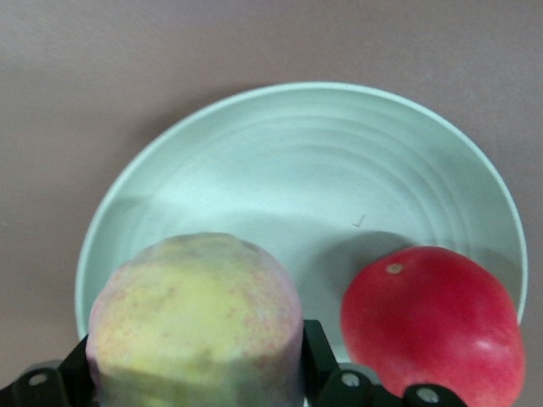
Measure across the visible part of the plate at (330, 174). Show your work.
Physical size ≈ 20.4 cm
Edges: (103, 200), (523, 239)
Size in the image = √((523 − 103)² + (239 − 200)²) = 422 px
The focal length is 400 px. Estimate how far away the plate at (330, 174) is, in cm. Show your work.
Depth = focal length × physical size / size in the image = 400 × 20.4 / 422 = 19.3 cm
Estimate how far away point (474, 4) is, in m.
0.192
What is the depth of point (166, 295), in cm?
11.5
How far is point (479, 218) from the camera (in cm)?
20.2
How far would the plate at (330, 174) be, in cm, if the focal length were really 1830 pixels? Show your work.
Depth = focal length × physical size / size in the image = 1830 × 20.4 / 422 = 88.5 cm
